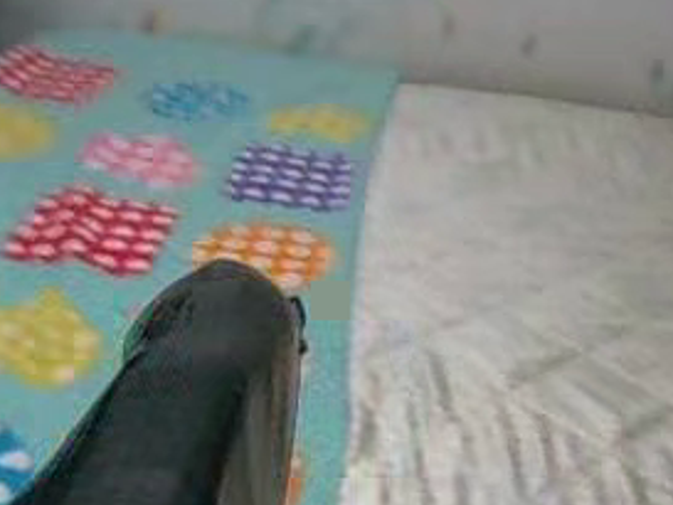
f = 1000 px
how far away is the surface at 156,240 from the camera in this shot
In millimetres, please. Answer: Depth: 883 millimetres.
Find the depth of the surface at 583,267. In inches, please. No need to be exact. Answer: Maybe 36 inches.
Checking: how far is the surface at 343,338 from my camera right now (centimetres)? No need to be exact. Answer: Looks like 78 centimetres.
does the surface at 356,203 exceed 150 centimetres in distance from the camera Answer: No
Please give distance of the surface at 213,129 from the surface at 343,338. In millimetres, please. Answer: Somewhere around 406 millimetres.
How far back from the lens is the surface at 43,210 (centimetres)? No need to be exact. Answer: 90 centimetres or so.
